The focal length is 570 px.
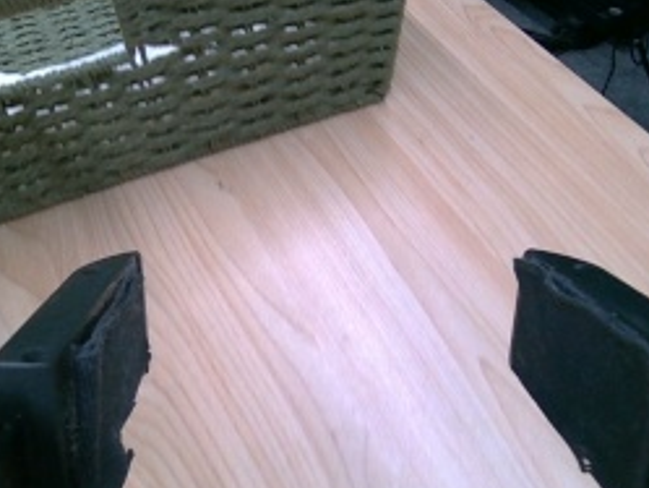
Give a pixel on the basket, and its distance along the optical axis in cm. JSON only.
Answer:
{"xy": [251, 53], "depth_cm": 27.3}

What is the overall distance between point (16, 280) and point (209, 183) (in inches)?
4.21

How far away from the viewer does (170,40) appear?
0.248m

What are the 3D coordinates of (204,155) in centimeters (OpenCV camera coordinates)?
(-6.7, -4.9, 30.9)

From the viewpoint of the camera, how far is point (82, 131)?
0.258 meters

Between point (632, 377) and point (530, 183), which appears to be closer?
point (632, 377)

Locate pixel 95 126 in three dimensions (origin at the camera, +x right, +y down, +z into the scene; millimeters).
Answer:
(-109, -56, 261)

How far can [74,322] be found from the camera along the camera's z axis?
73 millimetres

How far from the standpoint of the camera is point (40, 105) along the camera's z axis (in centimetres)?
23.9

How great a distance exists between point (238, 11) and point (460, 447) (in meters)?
0.210

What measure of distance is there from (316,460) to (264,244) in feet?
0.352

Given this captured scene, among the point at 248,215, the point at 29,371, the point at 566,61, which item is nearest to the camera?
the point at 29,371

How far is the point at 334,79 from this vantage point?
313mm

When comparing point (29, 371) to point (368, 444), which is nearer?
point (29, 371)

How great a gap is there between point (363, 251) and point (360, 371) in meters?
0.064

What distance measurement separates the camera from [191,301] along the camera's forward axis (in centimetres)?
25.9

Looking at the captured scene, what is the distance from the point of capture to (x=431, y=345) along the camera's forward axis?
0.844 ft

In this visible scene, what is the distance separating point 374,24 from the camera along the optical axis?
29.9cm
